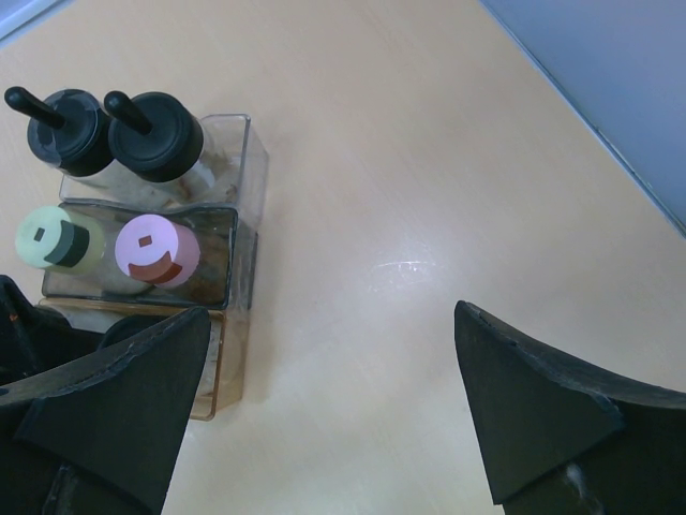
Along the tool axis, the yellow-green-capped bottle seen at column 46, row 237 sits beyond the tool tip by 4.8 inches.
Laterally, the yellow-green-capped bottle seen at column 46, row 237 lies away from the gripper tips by 8.0 inches to the left.
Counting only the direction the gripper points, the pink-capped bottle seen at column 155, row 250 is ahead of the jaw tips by 4.2 inches.
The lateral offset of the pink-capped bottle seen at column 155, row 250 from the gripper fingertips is 4.8 inches to the left.
